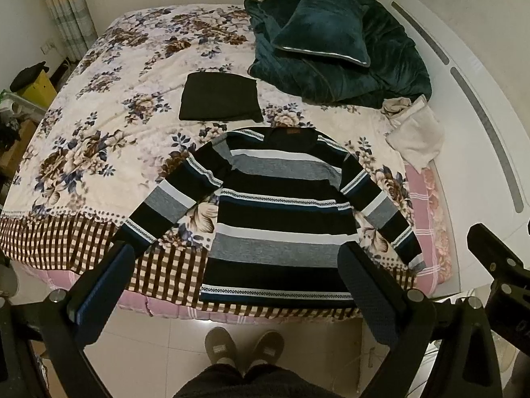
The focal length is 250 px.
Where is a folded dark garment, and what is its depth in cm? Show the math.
Pixel: (218, 97)
Endpoints: (181, 95), (257, 98)
Size in the image = sqrt((257 - 181)^2 + (98 - 95)^2) = 76 px
Actual size ≈ 29.8 cm
Distance = focal length * actual size / size in the image = 250 * 29.8 / 76 = 98.0 cm
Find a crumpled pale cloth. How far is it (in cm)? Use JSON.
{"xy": [413, 130], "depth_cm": 79.9}
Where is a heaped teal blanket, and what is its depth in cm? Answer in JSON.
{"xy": [386, 69], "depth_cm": 84.2}
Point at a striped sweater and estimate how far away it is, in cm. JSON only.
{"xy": [273, 214], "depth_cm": 70.1}
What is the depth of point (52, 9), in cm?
137.9
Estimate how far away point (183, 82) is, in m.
1.009
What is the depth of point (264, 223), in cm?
68.5
